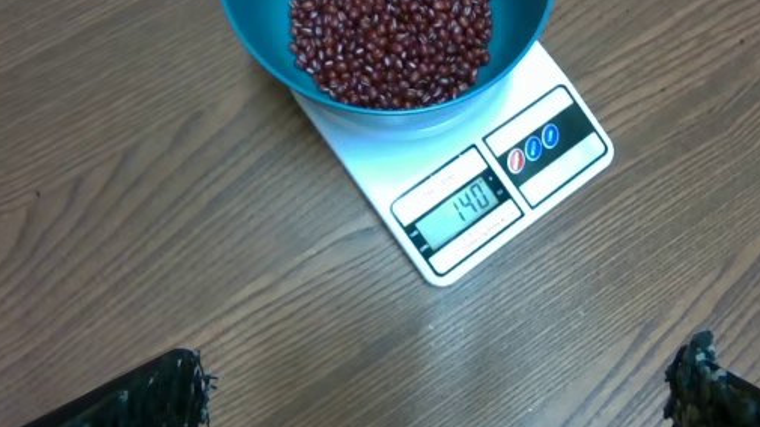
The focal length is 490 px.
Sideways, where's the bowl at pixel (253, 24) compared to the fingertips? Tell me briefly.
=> Estimate: 95 mm left.
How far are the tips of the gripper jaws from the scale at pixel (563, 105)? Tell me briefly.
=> The gap is 257 mm.
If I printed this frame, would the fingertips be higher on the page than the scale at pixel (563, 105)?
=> No.
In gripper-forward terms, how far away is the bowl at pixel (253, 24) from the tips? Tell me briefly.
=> Still 190 mm.
